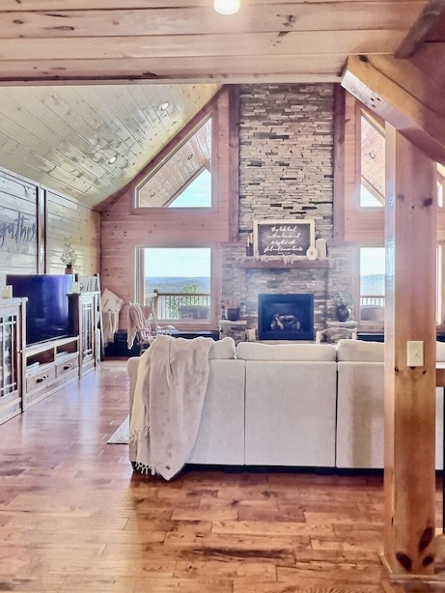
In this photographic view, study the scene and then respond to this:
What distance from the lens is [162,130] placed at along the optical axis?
301 inches

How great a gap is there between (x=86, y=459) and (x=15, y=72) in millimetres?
2695

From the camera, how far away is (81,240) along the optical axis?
773 cm

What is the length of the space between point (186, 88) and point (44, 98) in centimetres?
296

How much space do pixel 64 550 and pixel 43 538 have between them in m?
0.19

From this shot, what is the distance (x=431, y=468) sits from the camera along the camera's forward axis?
6.91ft

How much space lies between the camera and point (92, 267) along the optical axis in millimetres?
8293

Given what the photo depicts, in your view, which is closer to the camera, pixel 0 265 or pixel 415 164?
pixel 415 164

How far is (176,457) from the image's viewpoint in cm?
324

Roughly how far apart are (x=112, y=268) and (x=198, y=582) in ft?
23.2

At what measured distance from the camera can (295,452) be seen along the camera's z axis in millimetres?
3289

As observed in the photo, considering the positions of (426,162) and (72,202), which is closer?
(426,162)

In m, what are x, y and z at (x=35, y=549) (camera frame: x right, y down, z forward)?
(-0.95, 1.29, 2.38)

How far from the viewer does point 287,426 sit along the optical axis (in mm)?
3293

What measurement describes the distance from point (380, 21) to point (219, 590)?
2435 mm

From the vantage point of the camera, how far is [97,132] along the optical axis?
6.06 metres

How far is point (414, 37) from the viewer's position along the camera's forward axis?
5.56ft

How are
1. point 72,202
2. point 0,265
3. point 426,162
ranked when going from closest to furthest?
point 426,162, point 0,265, point 72,202

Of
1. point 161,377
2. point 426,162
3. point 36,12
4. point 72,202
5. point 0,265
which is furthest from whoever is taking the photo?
point 72,202

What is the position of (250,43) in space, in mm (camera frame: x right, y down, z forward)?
(118, -1058, 1888)

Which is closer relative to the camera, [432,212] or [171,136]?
[432,212]

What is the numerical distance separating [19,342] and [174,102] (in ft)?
14.5

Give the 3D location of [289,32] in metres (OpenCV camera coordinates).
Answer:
(0.27, -1.05, 1.79)
